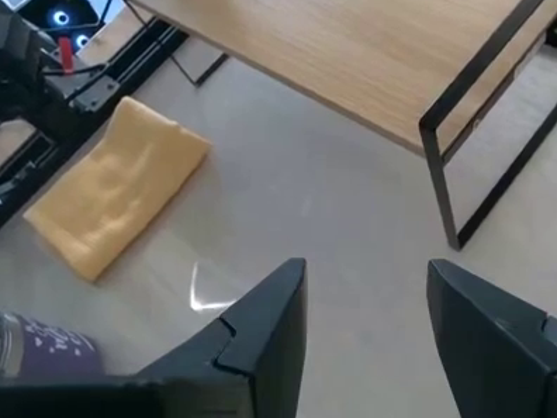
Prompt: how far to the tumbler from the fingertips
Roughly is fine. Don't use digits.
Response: thirty-seven centimetres

